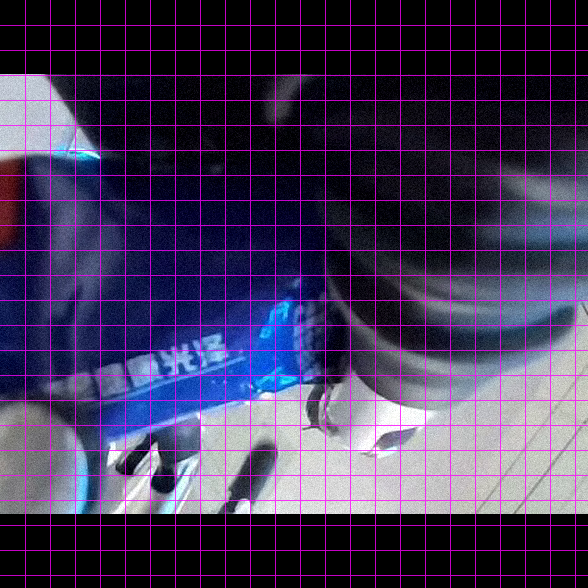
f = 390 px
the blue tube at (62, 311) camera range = 66 millimetres
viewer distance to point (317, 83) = 65 millimetres
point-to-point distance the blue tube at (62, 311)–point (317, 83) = 56 millimetres
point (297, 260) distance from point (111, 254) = 34 millimetres
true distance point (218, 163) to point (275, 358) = 39 millimetres
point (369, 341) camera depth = 67 millimetres
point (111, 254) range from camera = 72 millimetres
